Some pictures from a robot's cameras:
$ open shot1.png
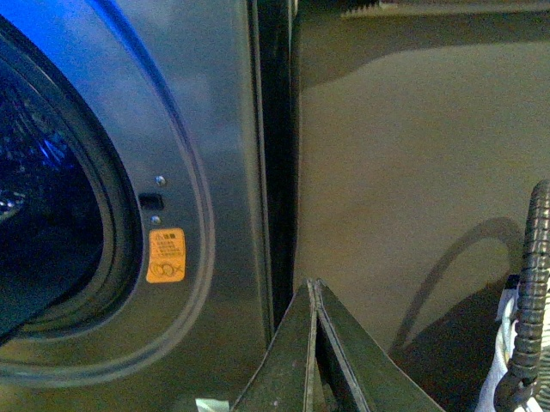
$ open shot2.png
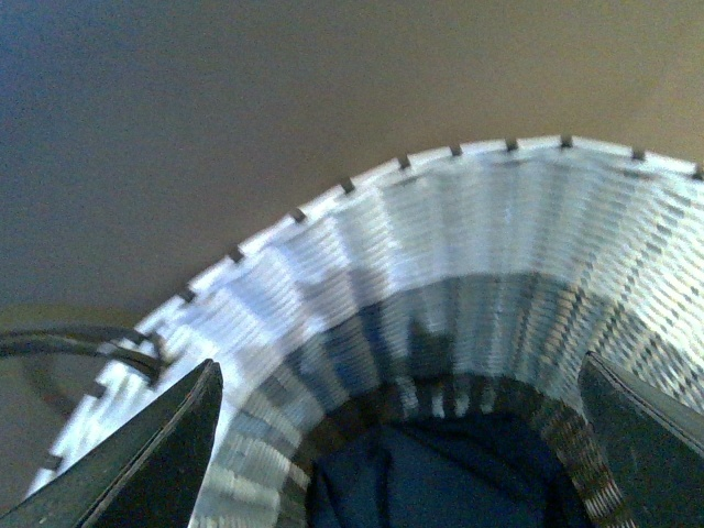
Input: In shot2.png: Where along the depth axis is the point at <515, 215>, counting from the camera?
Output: 30.8 centimetres
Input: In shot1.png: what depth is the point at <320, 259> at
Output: 32.3 centimetres
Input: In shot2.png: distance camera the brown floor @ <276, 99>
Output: 22.3 centimetres
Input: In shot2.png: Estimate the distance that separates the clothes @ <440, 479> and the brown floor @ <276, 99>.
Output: 39.1 centimetres
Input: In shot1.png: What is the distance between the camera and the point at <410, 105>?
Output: 23.6 centimetres
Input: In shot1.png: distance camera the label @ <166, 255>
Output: 30.5 centimetres
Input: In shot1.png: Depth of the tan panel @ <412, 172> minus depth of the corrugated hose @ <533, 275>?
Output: 9.2 centimetres
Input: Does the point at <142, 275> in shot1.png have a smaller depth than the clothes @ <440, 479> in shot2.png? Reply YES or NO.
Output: YES
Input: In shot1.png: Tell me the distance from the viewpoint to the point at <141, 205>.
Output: 27.8 centimetres
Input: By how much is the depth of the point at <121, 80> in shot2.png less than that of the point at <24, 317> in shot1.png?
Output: 16.5 centimetres
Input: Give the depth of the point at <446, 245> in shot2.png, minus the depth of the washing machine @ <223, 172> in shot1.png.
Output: 7.3 centimetres
